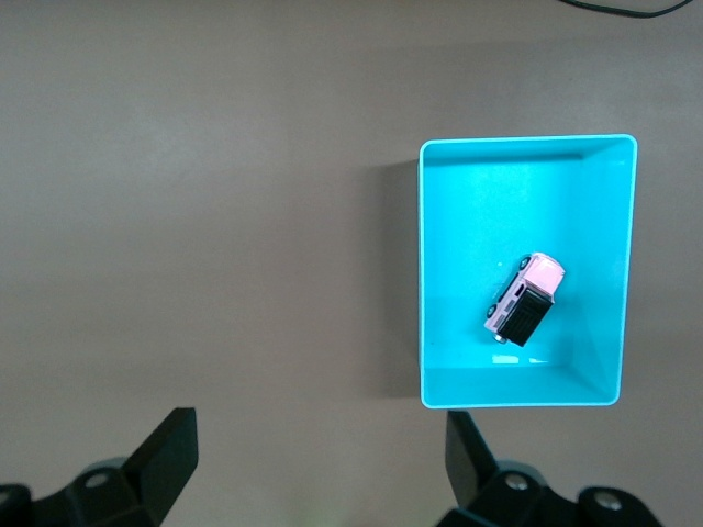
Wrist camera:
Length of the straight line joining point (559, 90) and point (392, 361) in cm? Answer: 41.0 cm
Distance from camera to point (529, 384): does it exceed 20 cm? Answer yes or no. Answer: yes
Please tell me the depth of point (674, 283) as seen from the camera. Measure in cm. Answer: 55.4 cm
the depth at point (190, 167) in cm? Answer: 55.8 cm
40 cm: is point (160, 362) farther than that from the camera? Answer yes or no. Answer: yes
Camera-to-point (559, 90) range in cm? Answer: 52.5 cm
